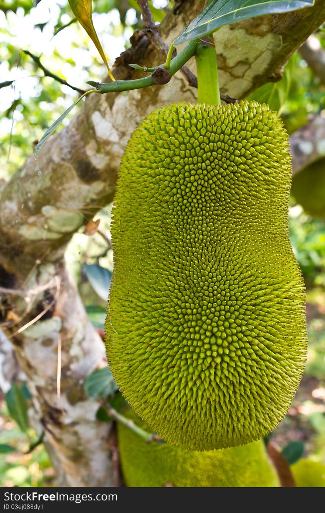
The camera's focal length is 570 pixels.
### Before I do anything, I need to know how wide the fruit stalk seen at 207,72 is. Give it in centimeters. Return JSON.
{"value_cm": 2.4}

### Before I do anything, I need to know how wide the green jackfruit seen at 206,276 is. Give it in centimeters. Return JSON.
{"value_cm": 21.5}

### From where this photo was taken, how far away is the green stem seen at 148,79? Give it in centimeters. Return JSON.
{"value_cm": 60.2}

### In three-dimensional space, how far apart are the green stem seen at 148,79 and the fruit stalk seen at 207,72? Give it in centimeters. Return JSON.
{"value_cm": 10.2}

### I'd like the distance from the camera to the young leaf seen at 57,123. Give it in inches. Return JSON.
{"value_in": 23.9}

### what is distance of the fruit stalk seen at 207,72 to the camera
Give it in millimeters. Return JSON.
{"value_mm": 672}

